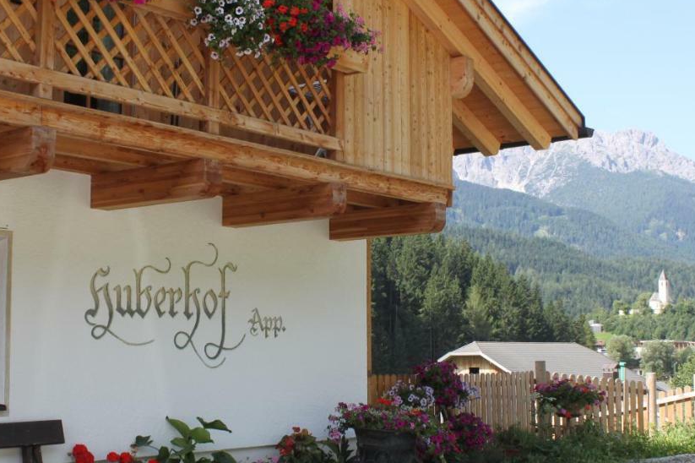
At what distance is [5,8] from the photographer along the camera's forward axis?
23.7 ft

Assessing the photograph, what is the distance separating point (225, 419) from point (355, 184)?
263cm

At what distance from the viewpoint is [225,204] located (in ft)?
34.9

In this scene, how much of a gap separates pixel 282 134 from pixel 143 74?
1.28 metres

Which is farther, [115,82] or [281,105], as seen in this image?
[281,105]

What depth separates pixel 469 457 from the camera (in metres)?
13.2

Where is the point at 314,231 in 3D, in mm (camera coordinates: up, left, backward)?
(5, 367, -11917)

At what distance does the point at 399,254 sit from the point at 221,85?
189ft

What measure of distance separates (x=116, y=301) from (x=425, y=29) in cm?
434

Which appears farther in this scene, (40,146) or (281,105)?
(281,105)

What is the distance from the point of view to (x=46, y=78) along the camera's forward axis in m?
7.38

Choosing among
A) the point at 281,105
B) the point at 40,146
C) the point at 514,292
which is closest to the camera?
the point at 40,146

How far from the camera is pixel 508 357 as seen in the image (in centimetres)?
6226

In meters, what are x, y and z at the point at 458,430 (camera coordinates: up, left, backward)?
(-2.44, -1.35, -13.15)

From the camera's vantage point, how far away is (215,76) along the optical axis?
342 inches

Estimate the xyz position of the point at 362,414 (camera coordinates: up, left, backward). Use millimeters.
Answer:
(-1903, -157, -11149)

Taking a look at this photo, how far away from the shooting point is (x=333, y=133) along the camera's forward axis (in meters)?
10.0

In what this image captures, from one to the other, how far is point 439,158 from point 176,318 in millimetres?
3261

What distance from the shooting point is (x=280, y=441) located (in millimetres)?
10932

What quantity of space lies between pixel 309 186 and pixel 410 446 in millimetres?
3088

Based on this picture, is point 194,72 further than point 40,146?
Yes

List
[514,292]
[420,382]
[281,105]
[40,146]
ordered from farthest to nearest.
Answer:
[514,292] > [420,382] > [281,105] > [40,146]

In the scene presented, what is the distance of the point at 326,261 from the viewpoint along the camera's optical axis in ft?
39.3
